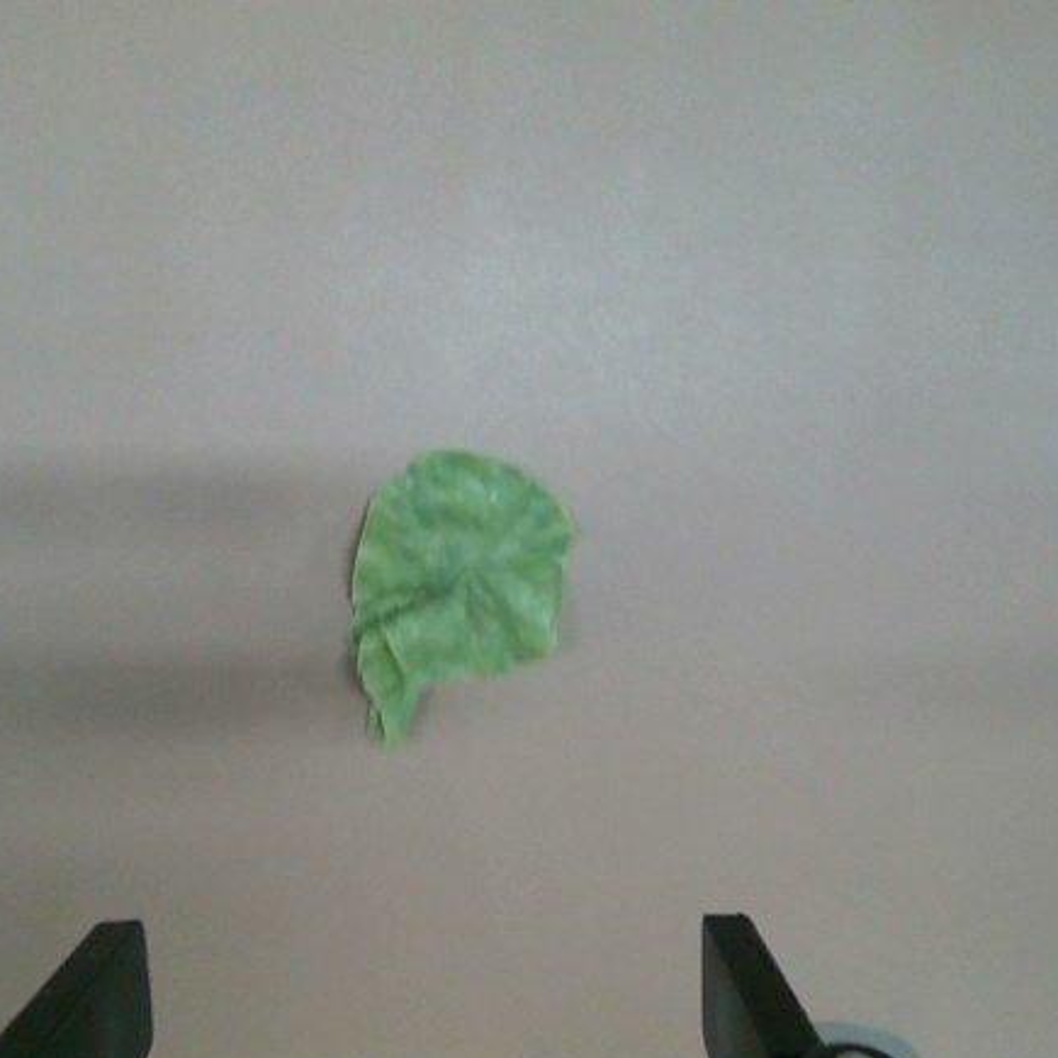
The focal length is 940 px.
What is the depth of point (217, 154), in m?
0.409
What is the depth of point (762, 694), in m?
0.482
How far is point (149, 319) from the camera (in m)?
0.419
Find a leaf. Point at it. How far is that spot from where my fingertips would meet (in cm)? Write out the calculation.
Where the fingertips would meet: at (427, 930), depth ≈ 16.4 cm
Leaf: at (465, 541), depth ≈ 45.0 cm
Forward = object depth − fingertip depth = 45.0 − 16.4 = 28.6 cm
Right of the fingertips ≈ -0.1 cm
Down from the fingertips ≈ -8.2 cm
Straight-line distance = √(forward² + right² + down²) = √(28.6² + (-0.1)² + (-8.2)²) = 29.8 cm
